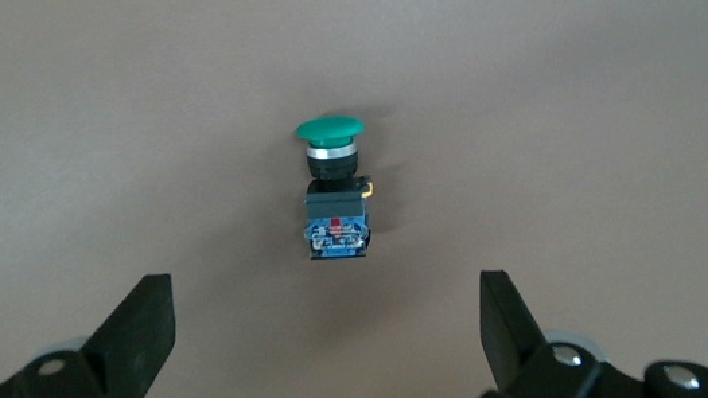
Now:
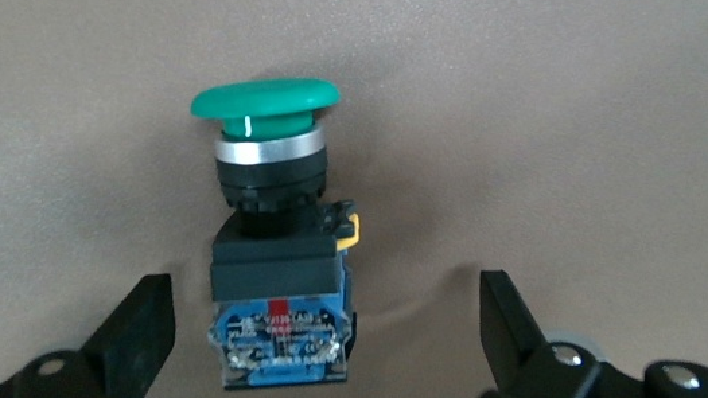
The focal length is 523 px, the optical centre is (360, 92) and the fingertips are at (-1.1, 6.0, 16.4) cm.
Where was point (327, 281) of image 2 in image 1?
[357, 211]
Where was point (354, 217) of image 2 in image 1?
[370, 183]
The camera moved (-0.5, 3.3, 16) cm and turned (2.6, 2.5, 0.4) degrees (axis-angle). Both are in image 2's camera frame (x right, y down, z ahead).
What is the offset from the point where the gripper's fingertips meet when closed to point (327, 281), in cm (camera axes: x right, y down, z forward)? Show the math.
Match in image 1: (357, 211)
Lens distortion: small
Without the rotation = (357, 211) rotated by (-2.6, -2.5, -0.4) degrees = (335, 236)
Shift in y = 236 - 281 = -45 px
Pixels from centre = 236 - 92 = 144 px
Depth = (focal length · move down - pixels from centre · move ahead) / shift = (523 · 3.3 - 144 · 16) / (-45) = (1725.9 - 2304) / (-45) = -578.1 / (-45) = 12.8 cm
Right of the camera = (x - centre x) · depth / focal length = (327 - 360) · 12.8 / 523 = -0.8 cm
Down from the camera = (y - centre y) · depth / focal length = (281 - 92) · 12.8 / 523 = 4.6 cm
From the fingertips = (right, down, depth) - fingertips = (-0.8, 4.6, 12.8) - (-1.1, 6.0, 16.4) = (0.3, -1.4, -3.6) cm
Would the fingertips close on that exact spot? maybe
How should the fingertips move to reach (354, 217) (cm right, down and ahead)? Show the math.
Match in image 1: (370, 183)
Lens distortion: small
Without the rotation = (370, 183) rotated by (-2.6, -2.5, -0.4) degrees = (348, 208)
Shift in y = 208 - 217 = -9 px, too small to triangulate
Estimated depth ≈ 15.0 cm
Right of the camera = (x - centre x) · depth / focal length = (354 - 360) · 15.0 / 523 = -0.2 cm
Down from the camera = (y - centre y) · depth / focal length = (217 - 92) · 15.0 / 523 = 3.6 cm
From the fingertips = (right, down, depth) - fingertips = (-0.2, 3.6, 15.0) - (-1.1, 6.0, 16.4) = (0.9, -2.4, -1.4) cm
Would the fingertips close on that exact spot? no
